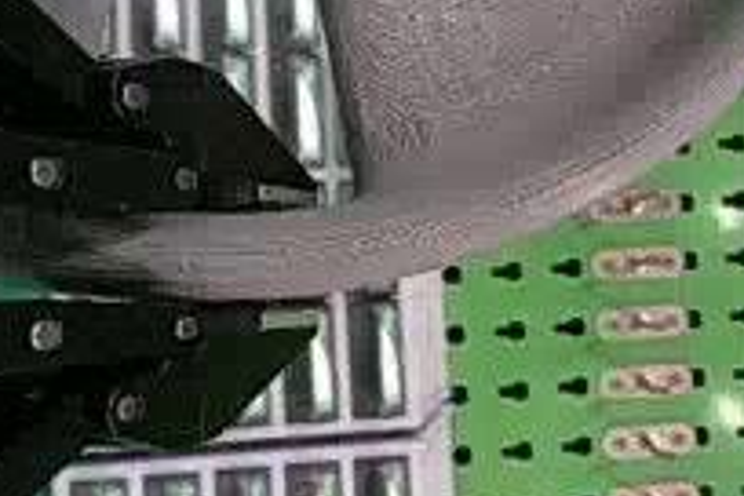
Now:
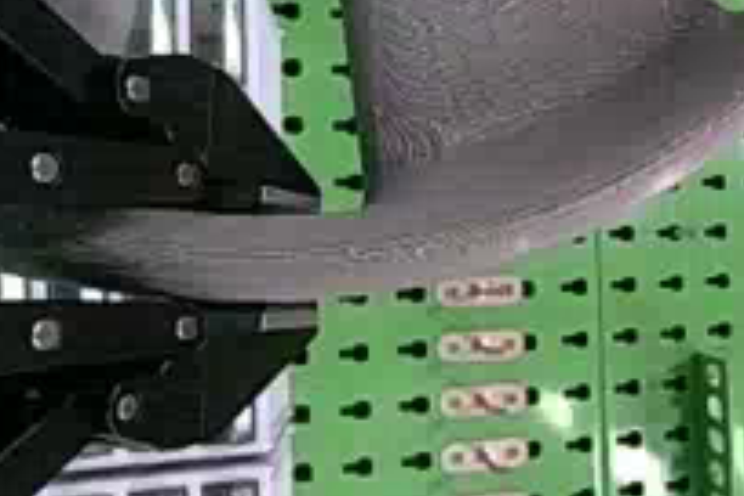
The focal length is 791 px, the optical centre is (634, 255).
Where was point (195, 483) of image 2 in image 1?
[347, 457]
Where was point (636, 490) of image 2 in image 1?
out of view
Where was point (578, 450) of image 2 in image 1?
out of view
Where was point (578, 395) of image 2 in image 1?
out of view
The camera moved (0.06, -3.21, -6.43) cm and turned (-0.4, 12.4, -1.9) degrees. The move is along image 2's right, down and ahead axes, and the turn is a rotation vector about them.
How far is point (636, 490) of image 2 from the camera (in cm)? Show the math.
Match in image 1: out of view, so can't triangulate
Estimated depth ≈ 76.1 cm
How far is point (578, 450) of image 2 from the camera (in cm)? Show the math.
Match in image 1: out of view, so can't triangulate
Estimated depth ≈ 73.4 cm
